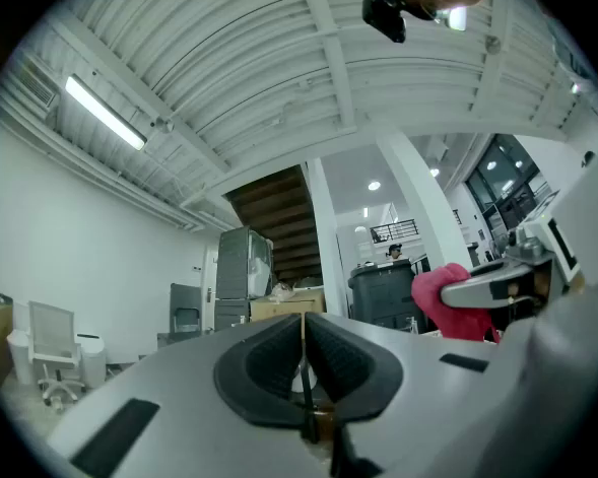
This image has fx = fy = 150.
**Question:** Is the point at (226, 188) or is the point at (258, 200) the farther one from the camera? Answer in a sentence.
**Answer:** Of the point at (226, 188) and the point at (258, 200), the camera is farther from the point at (258, 200).

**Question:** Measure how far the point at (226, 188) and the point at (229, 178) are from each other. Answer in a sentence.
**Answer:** The Euclidean distance from the point at (226, 188) to the point at (229, 178) measures 0.22 meters.

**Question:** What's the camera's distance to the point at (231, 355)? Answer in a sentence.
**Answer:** The distance from the camera to the point at (231, 355) is 0.05 meters.

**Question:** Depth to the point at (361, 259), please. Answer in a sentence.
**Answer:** Looking through the camera, the point at (361, 259) is about 2.29 meters away.

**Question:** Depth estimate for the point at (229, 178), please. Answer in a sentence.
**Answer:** From the lens, the point at (229, 178) is about 1.86 meters away.

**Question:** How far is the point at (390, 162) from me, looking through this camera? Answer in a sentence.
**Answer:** The z-distance from the camera to the point at (390, 162) is 1.30 meters.

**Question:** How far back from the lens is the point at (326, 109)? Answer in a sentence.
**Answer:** In this image, the depth of the point at (326, 109) is roughly 1.38 meters.

